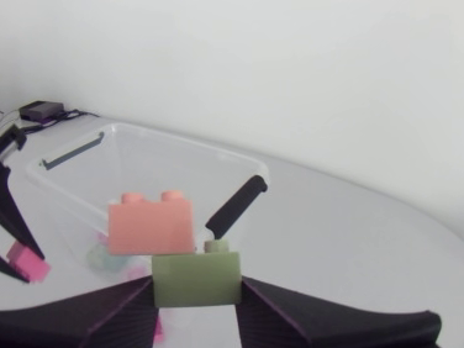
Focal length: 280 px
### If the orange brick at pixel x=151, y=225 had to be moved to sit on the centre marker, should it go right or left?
right

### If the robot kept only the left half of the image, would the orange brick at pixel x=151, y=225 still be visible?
yes

